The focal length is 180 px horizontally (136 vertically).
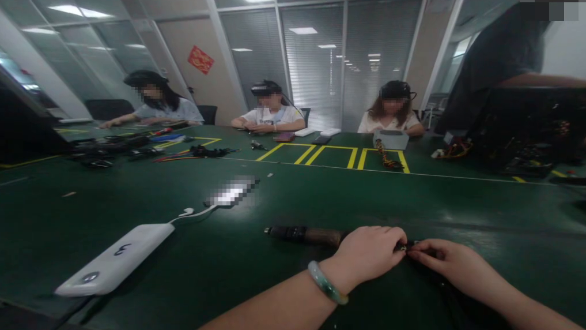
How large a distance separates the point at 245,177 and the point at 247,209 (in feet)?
0.524

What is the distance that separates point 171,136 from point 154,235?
103.0 cm

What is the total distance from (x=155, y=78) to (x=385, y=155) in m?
2.035

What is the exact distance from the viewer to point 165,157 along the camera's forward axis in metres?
0.917

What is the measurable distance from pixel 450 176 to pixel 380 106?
2.764 feet

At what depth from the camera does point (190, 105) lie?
1.854 metres

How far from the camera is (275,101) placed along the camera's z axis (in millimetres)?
1431

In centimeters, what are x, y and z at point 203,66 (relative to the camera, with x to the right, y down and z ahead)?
(-132.7, -203.9, 322.5)

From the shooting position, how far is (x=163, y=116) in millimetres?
1864

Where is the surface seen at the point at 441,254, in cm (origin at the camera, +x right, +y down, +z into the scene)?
(26.1, 21.3, 25.9)

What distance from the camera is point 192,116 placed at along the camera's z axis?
1.903 meters

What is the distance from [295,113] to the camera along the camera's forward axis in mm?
1417

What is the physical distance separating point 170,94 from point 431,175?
7.077 feet

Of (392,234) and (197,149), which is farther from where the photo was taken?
(197,149)

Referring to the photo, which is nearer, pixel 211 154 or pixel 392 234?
pixel 392 234

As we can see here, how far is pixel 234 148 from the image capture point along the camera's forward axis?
956mm

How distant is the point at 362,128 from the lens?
127.4 cm

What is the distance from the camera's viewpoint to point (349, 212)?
0.425 m

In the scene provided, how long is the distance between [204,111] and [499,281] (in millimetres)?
2278

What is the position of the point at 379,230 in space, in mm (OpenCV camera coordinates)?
(151, 153, 282)
